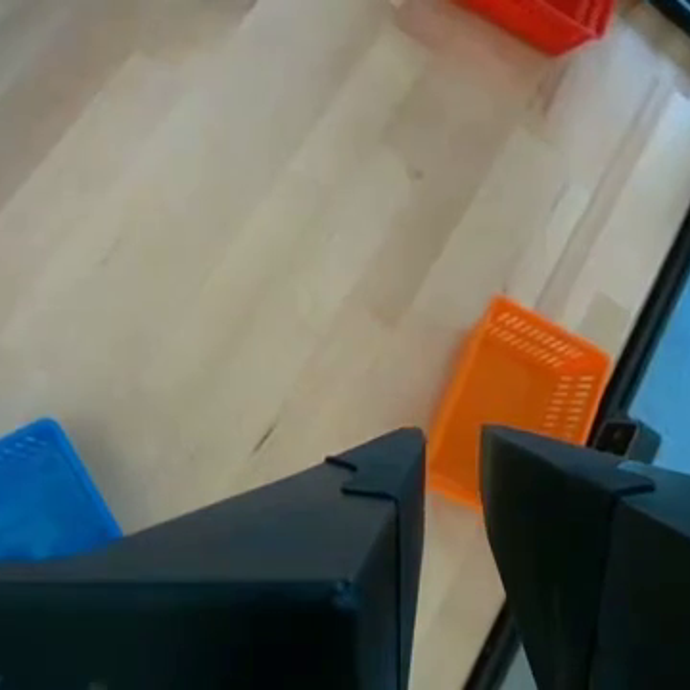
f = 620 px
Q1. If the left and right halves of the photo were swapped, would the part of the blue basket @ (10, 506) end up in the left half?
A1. no

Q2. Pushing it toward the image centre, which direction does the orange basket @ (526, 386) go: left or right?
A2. left

